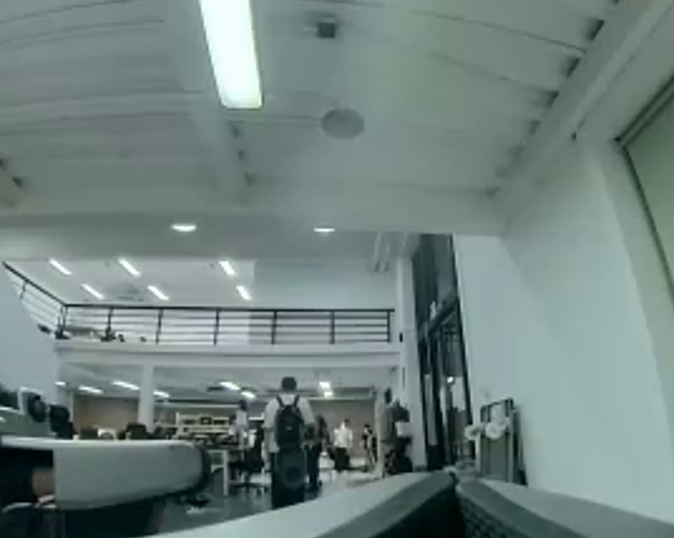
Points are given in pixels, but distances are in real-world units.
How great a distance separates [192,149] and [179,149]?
84 millimetres

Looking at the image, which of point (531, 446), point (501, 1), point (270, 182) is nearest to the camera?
point (501, 1)

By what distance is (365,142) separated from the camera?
83.62 inches

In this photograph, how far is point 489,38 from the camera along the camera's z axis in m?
1.427

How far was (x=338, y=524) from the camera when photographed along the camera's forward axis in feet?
0.251

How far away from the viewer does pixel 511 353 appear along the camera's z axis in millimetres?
2350

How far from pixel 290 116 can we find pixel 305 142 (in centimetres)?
20.4

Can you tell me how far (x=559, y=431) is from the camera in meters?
1.700

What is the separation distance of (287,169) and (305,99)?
58.0 cm

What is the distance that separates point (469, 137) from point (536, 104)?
425mm

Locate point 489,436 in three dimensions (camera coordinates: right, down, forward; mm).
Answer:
(977, 1145, 2276)

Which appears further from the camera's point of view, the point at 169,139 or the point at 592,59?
the point at 169,139

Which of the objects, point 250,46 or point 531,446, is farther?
point 531,446

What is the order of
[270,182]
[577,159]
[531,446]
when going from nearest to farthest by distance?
[577,159] < [531,446] < [270,182]

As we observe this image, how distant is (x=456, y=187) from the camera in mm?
2440

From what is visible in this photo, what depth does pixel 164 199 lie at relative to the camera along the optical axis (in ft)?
8.094

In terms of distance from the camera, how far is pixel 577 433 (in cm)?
153.7

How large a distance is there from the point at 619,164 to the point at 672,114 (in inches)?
13.84

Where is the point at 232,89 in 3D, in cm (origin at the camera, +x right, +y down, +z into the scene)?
(-41.9, -67.4, 143.2)

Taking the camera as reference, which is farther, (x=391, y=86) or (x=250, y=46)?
(x=391, y=86)

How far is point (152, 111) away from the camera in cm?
197.6

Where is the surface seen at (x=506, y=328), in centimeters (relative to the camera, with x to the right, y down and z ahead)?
(116.3, 41.5, 243.5)

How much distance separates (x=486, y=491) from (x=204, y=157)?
2.459 meters
